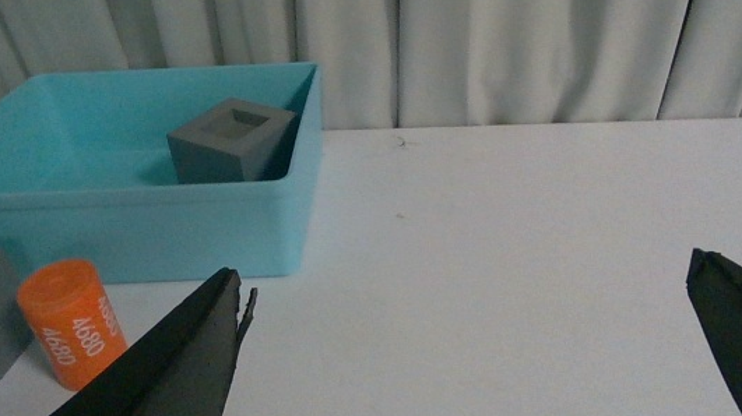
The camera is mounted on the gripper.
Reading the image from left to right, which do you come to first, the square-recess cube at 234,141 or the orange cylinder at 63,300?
the orange cylinder
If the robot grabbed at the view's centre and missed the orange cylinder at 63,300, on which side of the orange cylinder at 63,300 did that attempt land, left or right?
right
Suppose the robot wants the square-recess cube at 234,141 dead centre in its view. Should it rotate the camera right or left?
left
